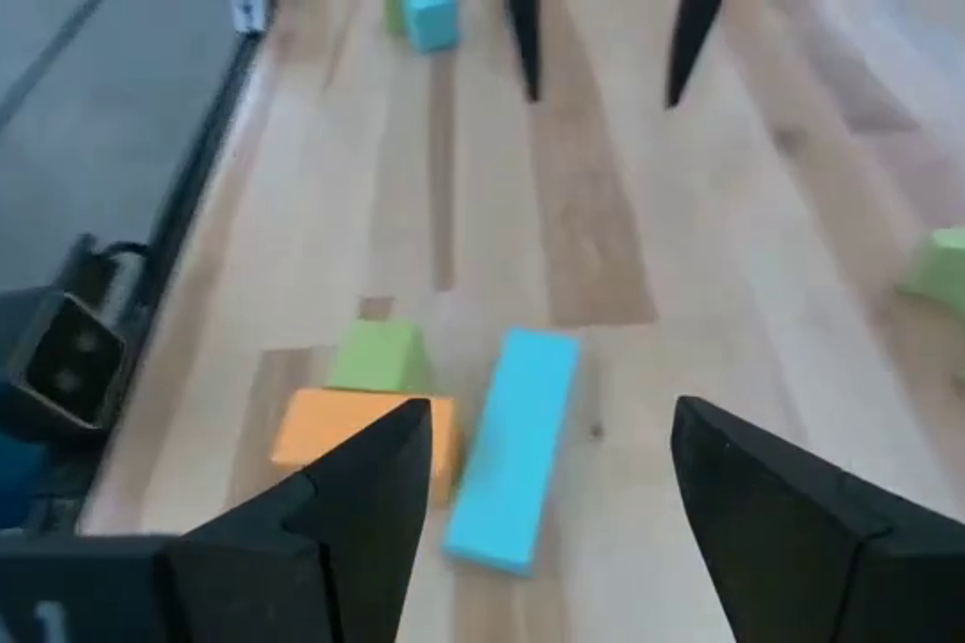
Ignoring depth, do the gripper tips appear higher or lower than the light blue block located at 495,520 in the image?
Higher.
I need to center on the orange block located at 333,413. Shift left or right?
Left.
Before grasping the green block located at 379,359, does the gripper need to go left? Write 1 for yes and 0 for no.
1
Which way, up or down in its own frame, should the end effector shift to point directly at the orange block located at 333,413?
Down.
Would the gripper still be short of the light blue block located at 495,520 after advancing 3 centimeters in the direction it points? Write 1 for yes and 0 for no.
1
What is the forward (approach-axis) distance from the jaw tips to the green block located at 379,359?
About 10.4 centimeters.
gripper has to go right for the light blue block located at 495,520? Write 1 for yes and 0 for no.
0
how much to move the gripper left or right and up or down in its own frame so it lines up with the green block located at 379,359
5.5 centimeters left, 3.3 centimeters down.
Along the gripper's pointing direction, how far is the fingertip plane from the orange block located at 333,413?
About 8.6 centimeters.
